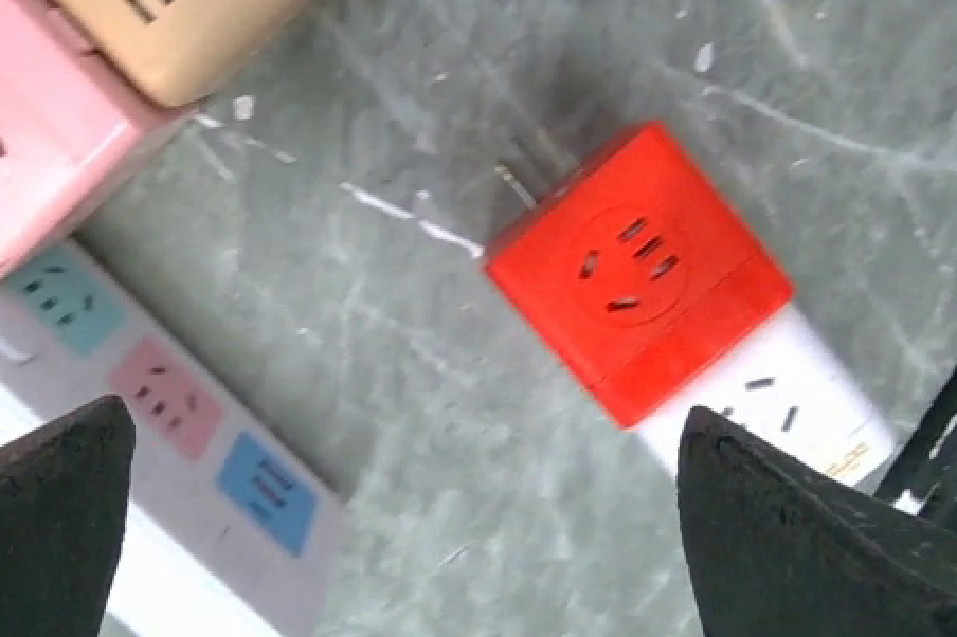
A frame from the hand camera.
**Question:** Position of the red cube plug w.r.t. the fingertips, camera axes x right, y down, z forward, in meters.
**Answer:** (0.055, -0.028, 0.086)

